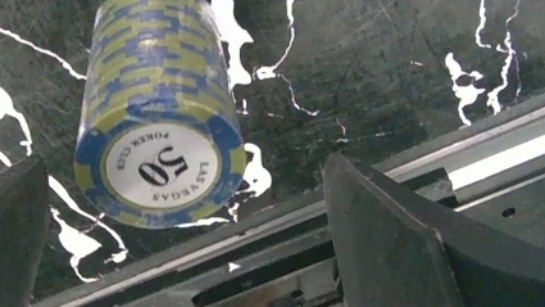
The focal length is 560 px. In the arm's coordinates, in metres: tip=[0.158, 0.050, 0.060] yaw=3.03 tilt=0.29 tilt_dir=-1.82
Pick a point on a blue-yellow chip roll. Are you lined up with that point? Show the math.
Blue-yellow chip roll: pixel (159, 152)
Spot straight below the gripper: (166, 158)
Gap right in the image ≈ -0.001 m
Gap up in the image ≈ 0.016 m
Image right, in the arm's axes = (cos(yaw), sin(yaw)) = (cos(3.03), sin(3.03)) = (-0.994, 0.111)
Image up, in the arm's axes = (-sin(yaw), cos(yaw)) = (-0.111, -0.994)
Move = gap right × image right + gap up × image up = -0.001 × (-0.994, 0.111) + 0.016 × (-0.111, -0.994) = (-0.001, -0.016) m
Goal = tip + move = (0.158, 0.050) + (-0.001, -0.016) = (0.157, 0.034) m
Length of the move = √((-0.001)² + (-0.016)²) = 0.016 m
Lined up (within 0.02 m)? 0.016 < 0.02, so yes
